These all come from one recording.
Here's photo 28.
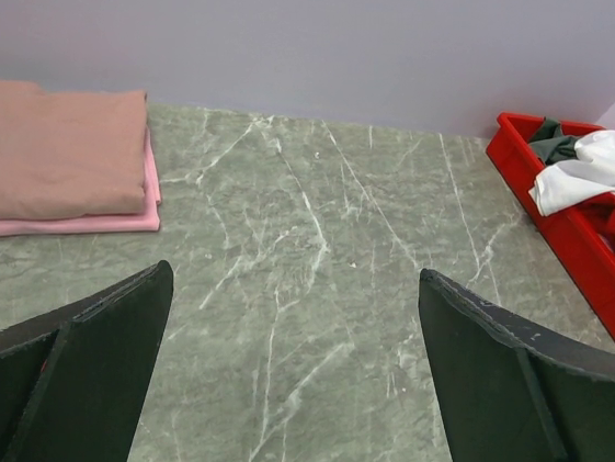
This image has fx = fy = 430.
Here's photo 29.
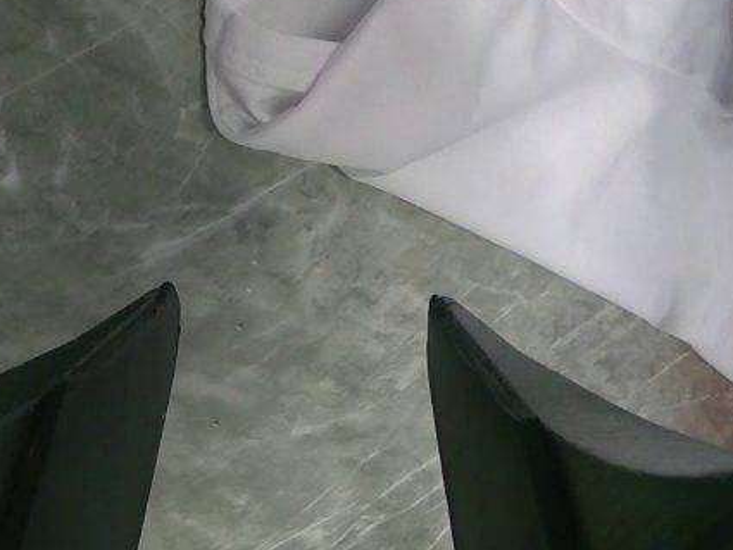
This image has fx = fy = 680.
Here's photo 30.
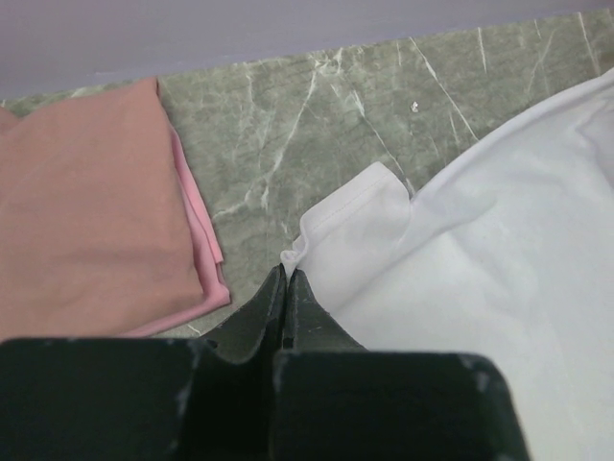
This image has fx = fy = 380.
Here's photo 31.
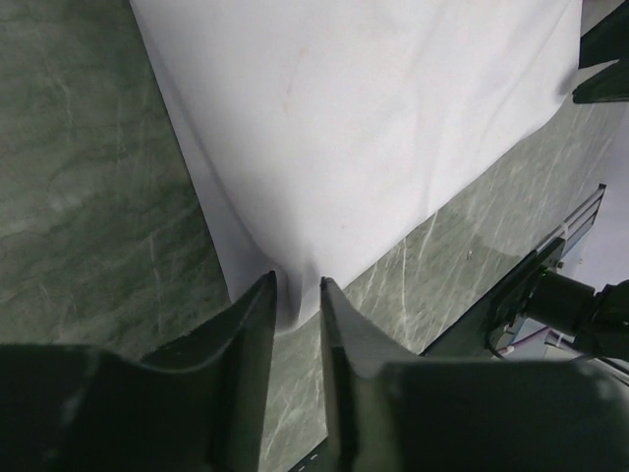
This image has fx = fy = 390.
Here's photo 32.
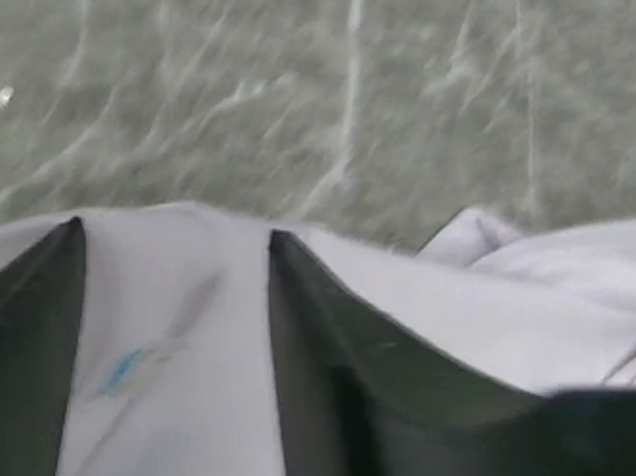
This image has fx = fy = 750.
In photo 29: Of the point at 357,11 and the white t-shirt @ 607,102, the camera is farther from the white t-shirt @ 607,102.
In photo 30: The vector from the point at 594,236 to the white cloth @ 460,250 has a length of fifteen centimetres.
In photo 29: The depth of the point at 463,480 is eleven centimetres.
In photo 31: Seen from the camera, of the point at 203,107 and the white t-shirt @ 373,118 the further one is the white t-shirt @ 373,118.
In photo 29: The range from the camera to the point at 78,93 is sixteen centimetres.
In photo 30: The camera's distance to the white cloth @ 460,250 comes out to thirty-four centimetres.
